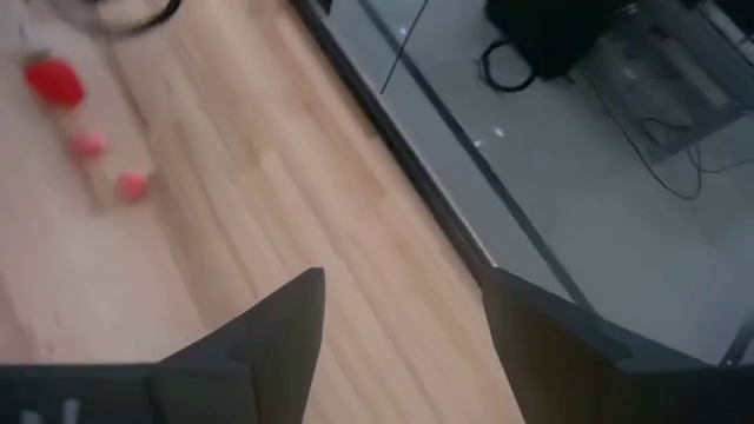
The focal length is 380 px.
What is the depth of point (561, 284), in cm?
164.1
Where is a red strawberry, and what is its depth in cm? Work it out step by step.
Position in the image: (53, 81)
Opposite edges: (40, 96), (69, 64)
Apparent size = sqrt((69 - 40)**2 + (96 - 64)**2) = 43 px
Physical size ~ 4.0 cm
Distance = focal length * physical size / apparent size = 380 * 4.0 / 43 = 35.3 cm
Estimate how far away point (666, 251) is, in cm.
198.0
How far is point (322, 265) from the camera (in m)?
0.396
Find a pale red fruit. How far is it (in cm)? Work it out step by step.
Position in the image: (132, 180)
Opposite edges: (133, 171), (133, 201)
Apparent size = 201 - 171 = 30 px
Physical size ~ 2.9 cm
Distance = focal length * physical size / apparent size = 380 * 2.9 / 30 = 36.7 cm
